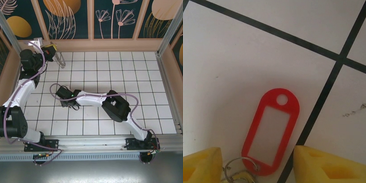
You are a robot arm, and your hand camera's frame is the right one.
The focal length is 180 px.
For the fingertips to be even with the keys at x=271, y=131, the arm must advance 9 mm.
